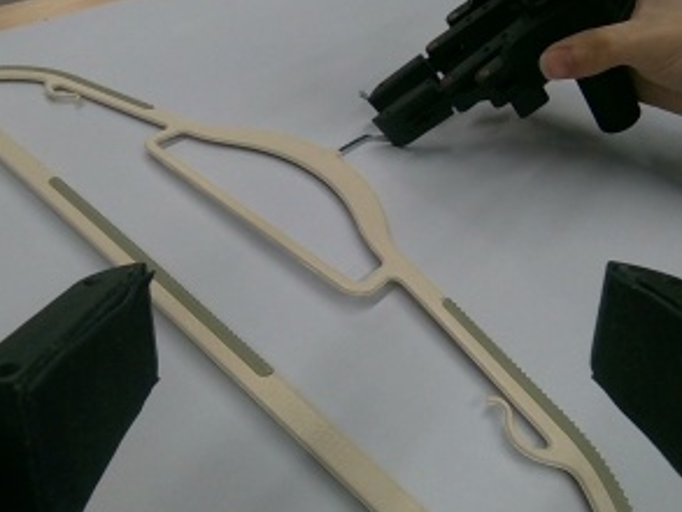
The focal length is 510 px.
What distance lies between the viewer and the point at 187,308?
20.2cm

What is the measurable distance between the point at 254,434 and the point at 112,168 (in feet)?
0.54

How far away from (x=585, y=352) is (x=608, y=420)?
29mm

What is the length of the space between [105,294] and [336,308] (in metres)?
0.14

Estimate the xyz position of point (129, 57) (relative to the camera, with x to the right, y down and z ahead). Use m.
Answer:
(-0.146, -0.137, 0.341)

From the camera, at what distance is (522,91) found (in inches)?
10.45

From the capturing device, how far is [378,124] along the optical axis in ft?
0.94

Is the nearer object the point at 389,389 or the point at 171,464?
the point at 171,464

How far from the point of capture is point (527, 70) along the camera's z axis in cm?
25.5

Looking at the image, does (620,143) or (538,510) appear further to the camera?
(620,143)

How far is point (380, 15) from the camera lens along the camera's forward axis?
0.42m

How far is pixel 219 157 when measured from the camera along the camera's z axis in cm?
27.4

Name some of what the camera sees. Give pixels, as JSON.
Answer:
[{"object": "cream hanger", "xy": [341, 175]}]

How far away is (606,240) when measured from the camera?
0.846 ft

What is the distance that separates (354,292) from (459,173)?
0.370ft

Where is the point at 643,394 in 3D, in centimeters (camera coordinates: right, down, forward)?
(5.0, 2.3, 8.5)

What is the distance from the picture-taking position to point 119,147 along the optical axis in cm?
27.2

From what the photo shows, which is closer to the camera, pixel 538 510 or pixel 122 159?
pixel 538 510
